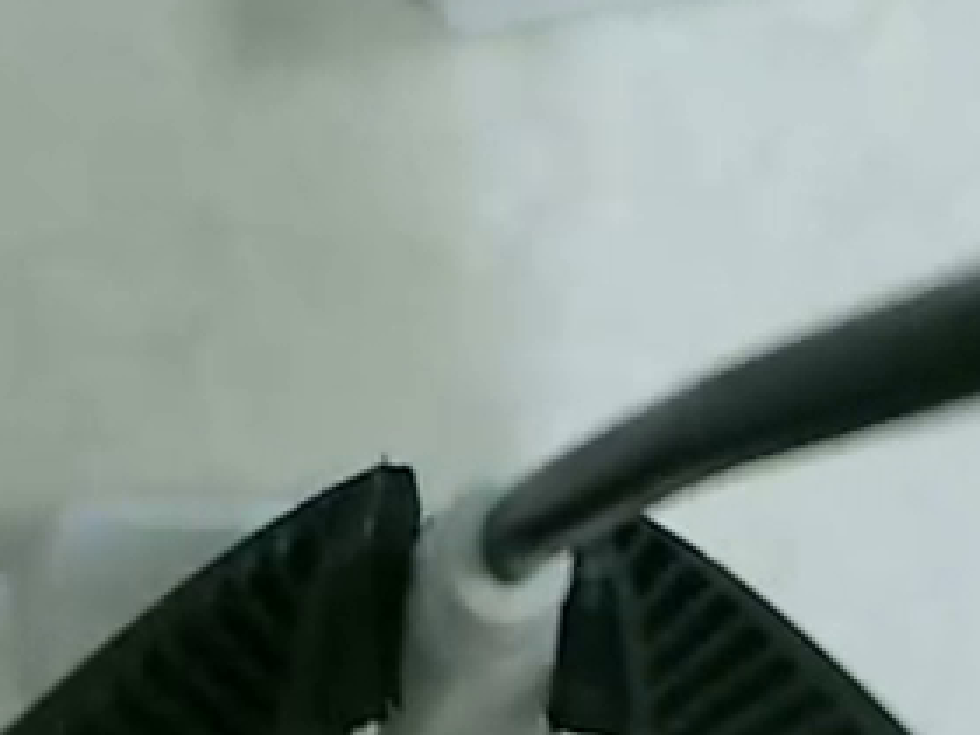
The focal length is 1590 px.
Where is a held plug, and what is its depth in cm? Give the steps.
Pixel: (460, 712)
Opposite edges: (402, 647), (553, 656)
Span in the image = sqrt((553 - 402)**2 + (656 - 647)**2) = 151 px
Physical span ~ 1.2 cm
Depth = focal length * physical span / span in the image = 1590 * 1.2 / 151 = 12.6 cm
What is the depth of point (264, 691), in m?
0.104
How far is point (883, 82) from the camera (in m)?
0.151
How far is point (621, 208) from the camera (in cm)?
15.2
